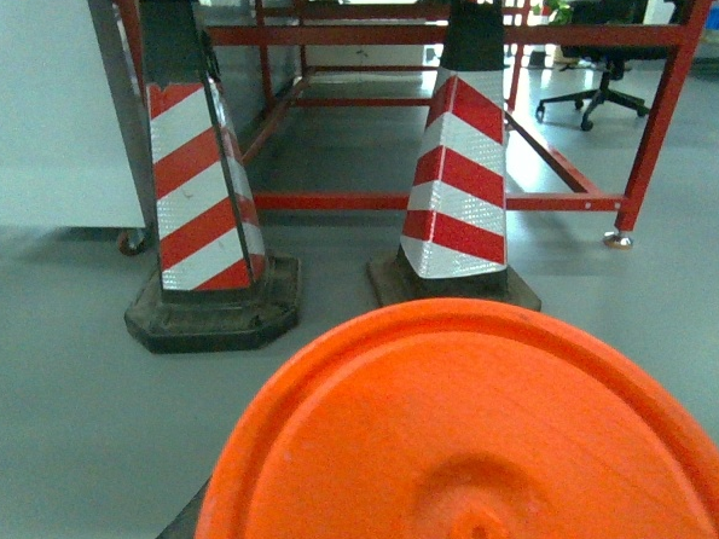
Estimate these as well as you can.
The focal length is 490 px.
Operator: ok so pixel (486, 473) and pixel (191, 80), which one is further away from the camera in this shot
Robot: pixel (191, 80)
Operator: How far away does pixel (94, 80) sit from the point where this was shot? (Unit: centimetres) Leave out the unit.
Robot: 112.3
Operator: Of the two, pixel (473, 210) and pixel (125, 161), which is closest to the camera?
Robot: pixel (473, 210)
Operator: So how far away from us is pixel (528, 303) in this picture? (Unit: centimetres) Leave out the unit.
Robot: 109.9
Operator: I'd like the distance from the camera to pixel (469, 139). (Unit: centimetres) Leave out the unit.
Robot: 96.3
Operator: Say how far pixel (191, 80) is from pixel (469, 139). (Unit: centimetres) Leave out the unit.
Robot: 52.6
